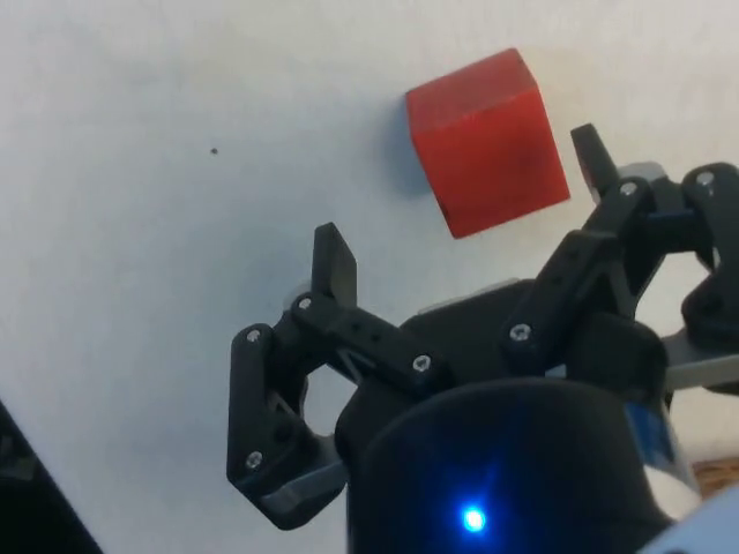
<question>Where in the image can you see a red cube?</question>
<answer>x=487, y=141</answer>
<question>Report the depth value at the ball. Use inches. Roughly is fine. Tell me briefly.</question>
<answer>I can't answer that: there isn't a ball in the photo.</answer>
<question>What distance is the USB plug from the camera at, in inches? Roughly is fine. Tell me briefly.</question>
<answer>I don't see a USB plug.</answer>
